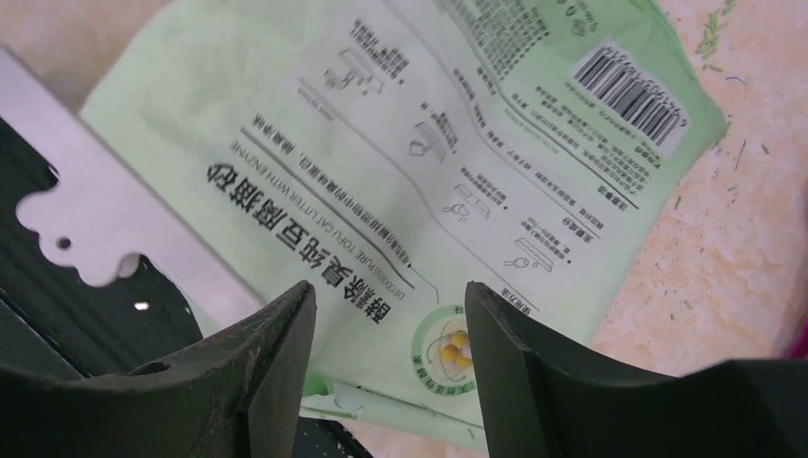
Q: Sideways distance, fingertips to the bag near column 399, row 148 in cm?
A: 0.2 cm right
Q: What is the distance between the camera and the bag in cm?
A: 19.0 cm
